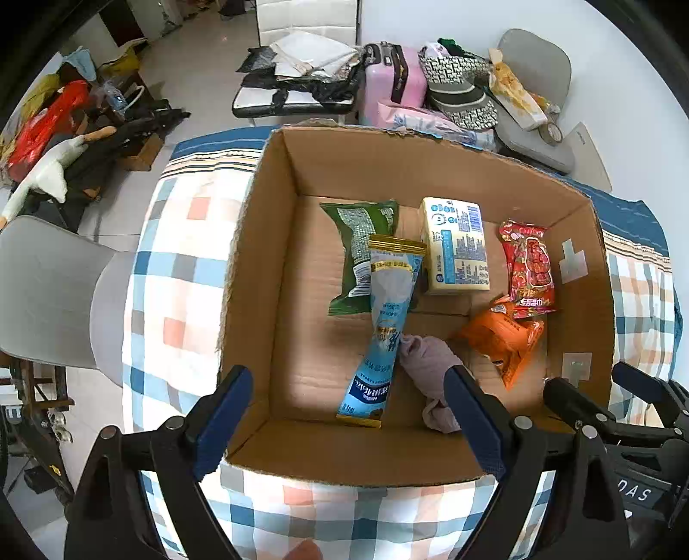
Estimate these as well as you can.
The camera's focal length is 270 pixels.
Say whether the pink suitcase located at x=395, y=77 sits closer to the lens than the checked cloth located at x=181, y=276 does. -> No
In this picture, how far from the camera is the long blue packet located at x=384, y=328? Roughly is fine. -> 19 cm
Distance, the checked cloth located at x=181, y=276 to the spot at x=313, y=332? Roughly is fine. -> 16 cm
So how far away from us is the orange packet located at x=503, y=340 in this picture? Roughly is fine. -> 20 cm
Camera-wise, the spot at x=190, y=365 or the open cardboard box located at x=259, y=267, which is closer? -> The open cardboard box located at x=259, y=267
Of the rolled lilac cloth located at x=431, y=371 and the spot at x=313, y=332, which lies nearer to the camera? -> The rolled lilac cloth located at x=431, y=371
